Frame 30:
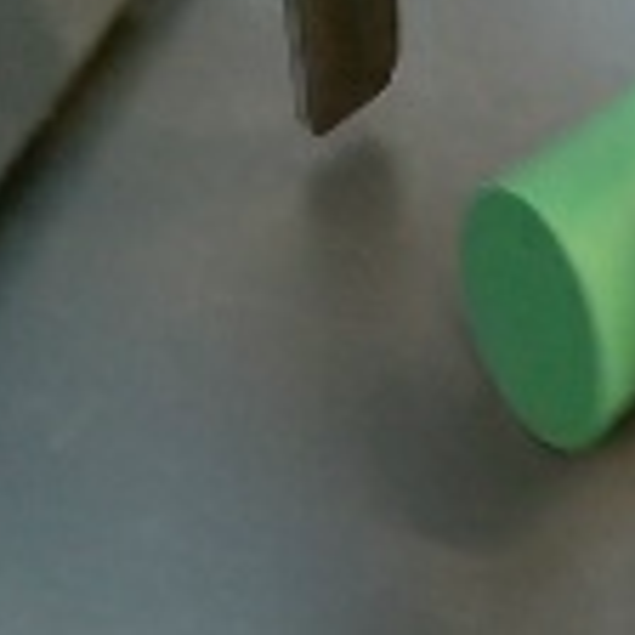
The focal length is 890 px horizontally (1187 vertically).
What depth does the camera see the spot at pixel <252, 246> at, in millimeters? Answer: 166
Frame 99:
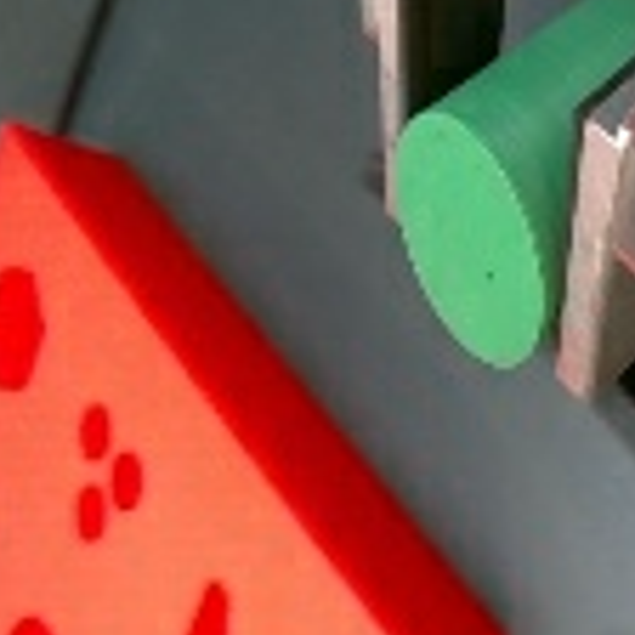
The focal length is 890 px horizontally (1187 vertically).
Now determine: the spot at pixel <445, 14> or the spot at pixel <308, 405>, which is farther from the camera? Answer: spot at pixel <308, 405>
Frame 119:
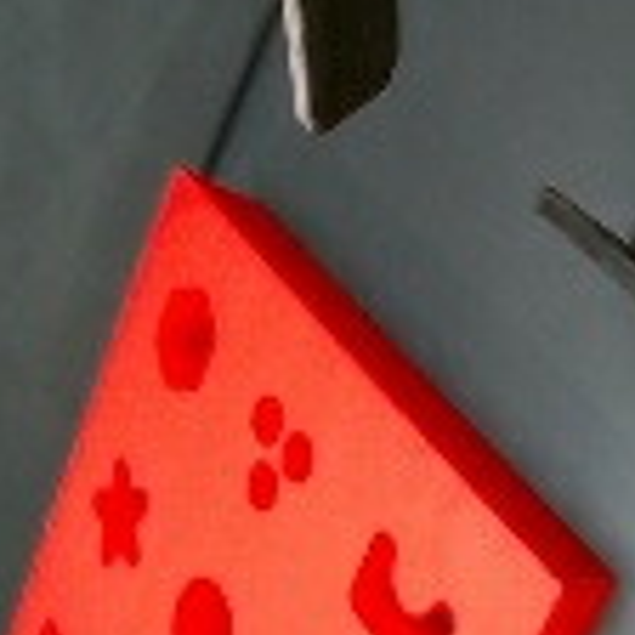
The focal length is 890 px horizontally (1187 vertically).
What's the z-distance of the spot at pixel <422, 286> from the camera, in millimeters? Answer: 383
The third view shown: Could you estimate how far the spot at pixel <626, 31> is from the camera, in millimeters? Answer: 335
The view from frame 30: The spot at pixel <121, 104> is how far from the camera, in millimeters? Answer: 190
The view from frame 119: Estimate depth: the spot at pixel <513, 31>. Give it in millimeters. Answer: 367
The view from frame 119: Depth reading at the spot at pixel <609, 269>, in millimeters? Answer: 264
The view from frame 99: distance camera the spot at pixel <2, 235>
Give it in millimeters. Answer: 350
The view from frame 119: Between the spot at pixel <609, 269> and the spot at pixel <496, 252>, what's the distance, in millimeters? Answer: 99
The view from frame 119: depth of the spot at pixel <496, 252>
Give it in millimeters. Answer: 361
